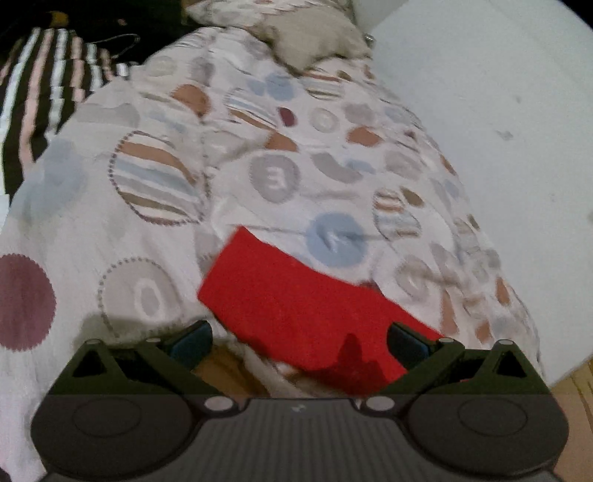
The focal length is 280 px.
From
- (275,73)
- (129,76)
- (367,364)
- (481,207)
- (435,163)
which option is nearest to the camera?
(367,364)

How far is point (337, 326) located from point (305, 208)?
0.134 m

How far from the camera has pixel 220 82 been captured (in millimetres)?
300

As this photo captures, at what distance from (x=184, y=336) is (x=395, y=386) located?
8.7 centimetres

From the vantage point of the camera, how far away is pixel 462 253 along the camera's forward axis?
0.419 meters

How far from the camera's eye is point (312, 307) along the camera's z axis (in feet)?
0.609

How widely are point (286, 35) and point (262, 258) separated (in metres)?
0.420

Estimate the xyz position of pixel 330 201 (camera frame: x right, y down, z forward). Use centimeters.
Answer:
(3.1, -5.8, 28.1)

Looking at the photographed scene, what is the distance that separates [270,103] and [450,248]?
32.6 cm

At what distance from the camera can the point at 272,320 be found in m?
0.162

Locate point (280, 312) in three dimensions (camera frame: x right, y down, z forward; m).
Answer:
(-0.012, 0.034, 0.169)

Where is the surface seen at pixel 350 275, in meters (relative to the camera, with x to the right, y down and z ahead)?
(0.045, 0.016, 0.243)

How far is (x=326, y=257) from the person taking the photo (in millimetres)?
253

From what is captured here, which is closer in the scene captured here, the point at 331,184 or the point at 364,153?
the point at 331,184

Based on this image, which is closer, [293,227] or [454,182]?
[293,227]

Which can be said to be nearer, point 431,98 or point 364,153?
point 364,153

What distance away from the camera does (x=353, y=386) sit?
6.06 inches

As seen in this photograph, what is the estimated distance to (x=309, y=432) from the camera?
0.048 m

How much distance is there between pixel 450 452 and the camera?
0.121 ft

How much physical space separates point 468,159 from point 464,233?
0.952m

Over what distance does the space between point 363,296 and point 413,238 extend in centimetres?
11.4

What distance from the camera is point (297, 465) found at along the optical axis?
1.54 inches

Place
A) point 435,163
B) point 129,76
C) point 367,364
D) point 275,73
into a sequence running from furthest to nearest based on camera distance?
point 435,163
point 275,73
point 129,76
point 367,364
